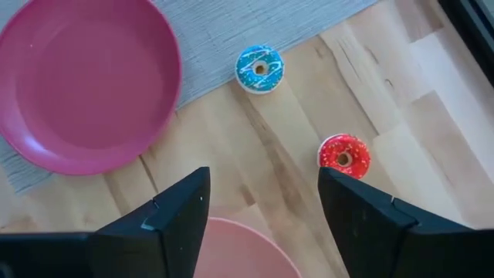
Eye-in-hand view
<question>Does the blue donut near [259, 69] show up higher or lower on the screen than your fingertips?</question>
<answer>higher</answer>
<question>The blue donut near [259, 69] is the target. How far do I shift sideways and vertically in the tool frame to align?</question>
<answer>2 millimeters right and 33 millimeters up</answer>
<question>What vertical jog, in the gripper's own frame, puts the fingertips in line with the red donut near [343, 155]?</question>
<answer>40 millimeters down</answer>
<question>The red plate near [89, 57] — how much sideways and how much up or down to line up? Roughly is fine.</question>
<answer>181 millimeters left and 44 millimeters up</answer>
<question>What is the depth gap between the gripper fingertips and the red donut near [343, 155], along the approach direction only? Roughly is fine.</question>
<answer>117 millimeters</answer>
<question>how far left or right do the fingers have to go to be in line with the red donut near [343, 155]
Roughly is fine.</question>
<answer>80 millimeters right</answer>
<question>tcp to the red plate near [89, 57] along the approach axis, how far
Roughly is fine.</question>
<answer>188 millimeters</answer>
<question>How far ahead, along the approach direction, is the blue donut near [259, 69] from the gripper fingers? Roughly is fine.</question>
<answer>162 millimeters</answer>
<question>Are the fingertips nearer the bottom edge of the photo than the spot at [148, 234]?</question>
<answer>no</answer>
